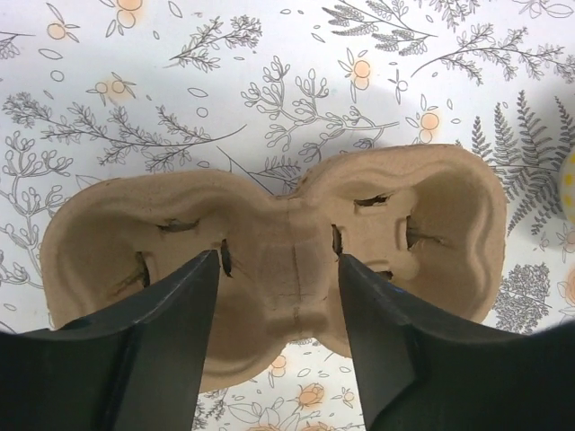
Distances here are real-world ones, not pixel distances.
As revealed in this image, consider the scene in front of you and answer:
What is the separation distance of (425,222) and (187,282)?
141 millimetres

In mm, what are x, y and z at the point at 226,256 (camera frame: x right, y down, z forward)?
(-29, 21, 193)

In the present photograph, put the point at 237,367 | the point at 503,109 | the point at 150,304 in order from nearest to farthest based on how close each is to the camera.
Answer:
the point at 150,304 → the point at 237,367 → the point at 503,109

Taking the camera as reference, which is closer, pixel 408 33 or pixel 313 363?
pixel 408 33

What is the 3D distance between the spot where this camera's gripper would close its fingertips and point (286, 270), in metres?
0.02

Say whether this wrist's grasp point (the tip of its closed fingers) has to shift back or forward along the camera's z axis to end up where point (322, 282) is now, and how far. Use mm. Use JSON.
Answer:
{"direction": "forward", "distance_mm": 22}

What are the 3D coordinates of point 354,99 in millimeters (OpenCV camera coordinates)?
(47, -75, 222)

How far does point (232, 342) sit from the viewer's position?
0.18 meters

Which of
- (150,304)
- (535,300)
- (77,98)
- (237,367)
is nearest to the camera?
(150,304)

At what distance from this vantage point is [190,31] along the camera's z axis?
0.651 feet

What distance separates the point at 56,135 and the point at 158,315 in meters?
0.17

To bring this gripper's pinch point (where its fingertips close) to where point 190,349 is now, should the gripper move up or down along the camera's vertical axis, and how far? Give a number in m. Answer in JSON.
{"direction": "down", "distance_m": 0.022}

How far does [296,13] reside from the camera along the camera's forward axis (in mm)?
207

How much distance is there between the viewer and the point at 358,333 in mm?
112

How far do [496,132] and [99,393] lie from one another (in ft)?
0.90

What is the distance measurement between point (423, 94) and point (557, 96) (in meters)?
0.10

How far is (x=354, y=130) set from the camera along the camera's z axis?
0.739 feet

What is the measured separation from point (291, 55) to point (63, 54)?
12.7cm

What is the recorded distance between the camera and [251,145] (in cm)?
21.6

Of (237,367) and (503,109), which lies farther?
(503,109)

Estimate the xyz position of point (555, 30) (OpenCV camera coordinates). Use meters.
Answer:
(0.186, -0.128, 0.236)

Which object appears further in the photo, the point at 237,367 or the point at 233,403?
the point at 233,403

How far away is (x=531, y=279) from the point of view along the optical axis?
0.889 feet

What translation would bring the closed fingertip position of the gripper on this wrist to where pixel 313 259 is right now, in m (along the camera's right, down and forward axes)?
(0.017, 0.002, 0.019)

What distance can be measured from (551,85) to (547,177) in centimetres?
6.4

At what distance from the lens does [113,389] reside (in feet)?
0.20

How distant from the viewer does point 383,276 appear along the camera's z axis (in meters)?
0.21
